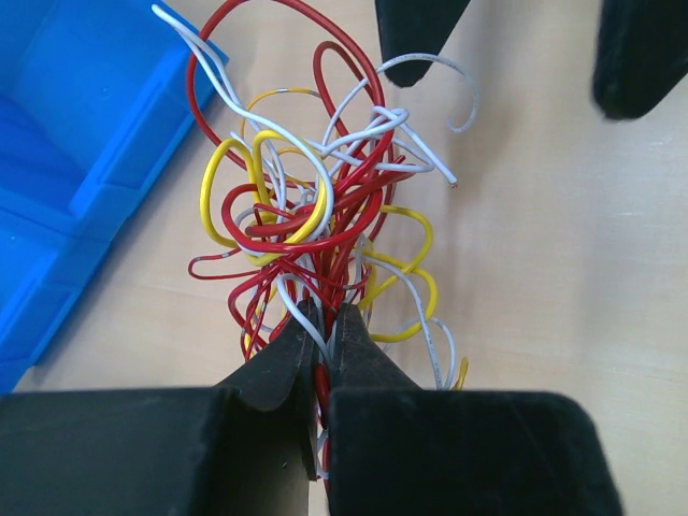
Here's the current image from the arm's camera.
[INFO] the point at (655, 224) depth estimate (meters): 0.209
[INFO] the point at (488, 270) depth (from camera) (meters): 0.232
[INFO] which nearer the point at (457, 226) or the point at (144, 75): point at (457, 226)
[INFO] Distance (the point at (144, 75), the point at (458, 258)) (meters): 0.277
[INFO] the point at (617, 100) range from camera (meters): 0.077
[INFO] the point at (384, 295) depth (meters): 0.250
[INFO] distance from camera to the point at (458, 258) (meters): 0.238
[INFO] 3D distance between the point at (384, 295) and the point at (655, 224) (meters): 0.144
